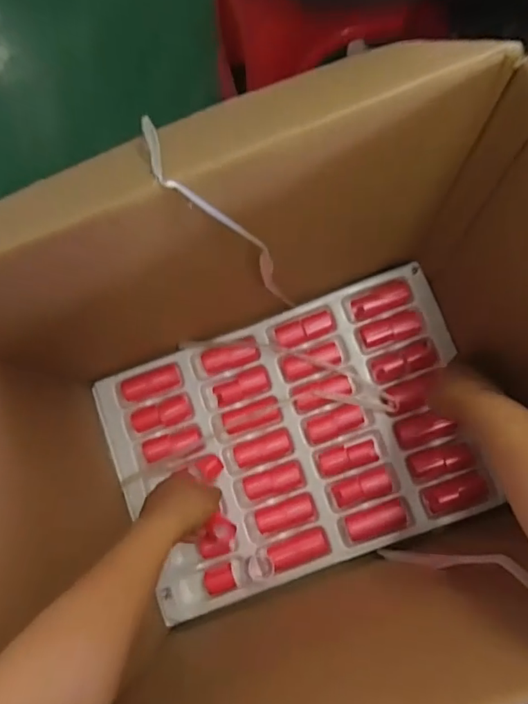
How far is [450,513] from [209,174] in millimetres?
482

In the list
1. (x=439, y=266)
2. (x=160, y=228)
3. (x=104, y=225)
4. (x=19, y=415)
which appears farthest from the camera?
(x=439, y=266)

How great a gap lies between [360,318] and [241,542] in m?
0.324

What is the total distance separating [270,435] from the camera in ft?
2.133

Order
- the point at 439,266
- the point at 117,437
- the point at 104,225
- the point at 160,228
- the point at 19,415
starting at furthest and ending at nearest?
the point at 117,437 → the point at 439,266 → the point at 19,415 → the point at 160,228 → the point at 104,225

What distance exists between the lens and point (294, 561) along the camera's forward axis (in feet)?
2.012

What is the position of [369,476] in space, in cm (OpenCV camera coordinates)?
(13.1, 15.5, 62.6)

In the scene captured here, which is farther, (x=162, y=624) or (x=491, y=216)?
(x=162, y=624)

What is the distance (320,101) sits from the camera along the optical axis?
16.13 inches

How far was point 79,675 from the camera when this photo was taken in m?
0.304

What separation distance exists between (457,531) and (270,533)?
23.6 cm

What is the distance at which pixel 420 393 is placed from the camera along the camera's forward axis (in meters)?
0.628

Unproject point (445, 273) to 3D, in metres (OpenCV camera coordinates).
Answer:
(0.213, -0.091, 0.595)

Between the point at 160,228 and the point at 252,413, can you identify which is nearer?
the point at 160,228

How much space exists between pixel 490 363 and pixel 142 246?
393 mm

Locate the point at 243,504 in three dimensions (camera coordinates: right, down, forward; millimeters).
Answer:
(-26, 195, 643)

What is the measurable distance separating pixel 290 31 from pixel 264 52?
0.162 ft

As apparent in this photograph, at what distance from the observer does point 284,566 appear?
2.008 feet

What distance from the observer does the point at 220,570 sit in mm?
613

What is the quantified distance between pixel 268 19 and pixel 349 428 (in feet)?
2.075

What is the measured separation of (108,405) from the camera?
26.21 inches

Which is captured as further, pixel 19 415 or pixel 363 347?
pixel 363 347

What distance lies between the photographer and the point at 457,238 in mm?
532
